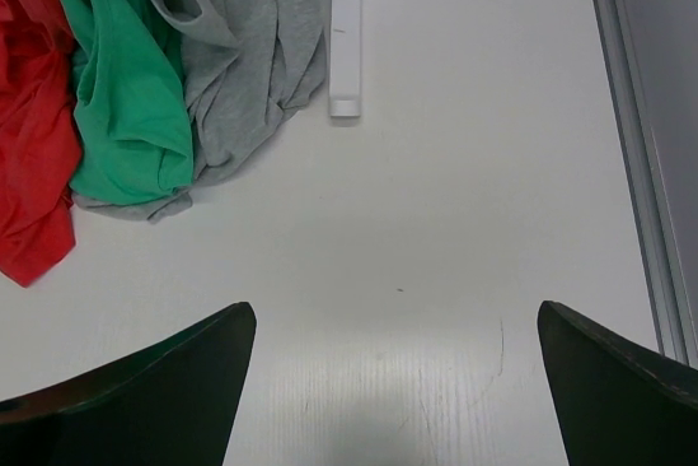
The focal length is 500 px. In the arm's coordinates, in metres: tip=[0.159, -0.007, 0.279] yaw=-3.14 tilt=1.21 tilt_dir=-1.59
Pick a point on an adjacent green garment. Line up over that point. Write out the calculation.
Adjacent green garment: at (130, 112)
Where the gripper would land: (380, 385)
Offset right in the image ≈ -0.202 m
Offset up in the image ≈ 0.202 m
Image right, in the arm's axes = (cos(yaw), sin(yaw)) = (cos(-3.14), sin(-3.14)) = (-1.000, -0.002)
Image up, in the arm's axes = (-sin(yaw), cos(yaw)) = (0.002, -1.000)
Move = offset right × image right + offset up × image up = -0.202 × (-1.000, -0.002) + 0.202 × (0.002, -1.000) = (0.202, -0.202) m
Target = tip + move = (0.159, -0.007) + (0.202, -0.202) = (0.361, -0.209) m
Distance to move = √(0.202² + (-0.202)²) = 0.286 m
Lined up already (within 0.02 m)? 0.286 ≥ 0.02, so no
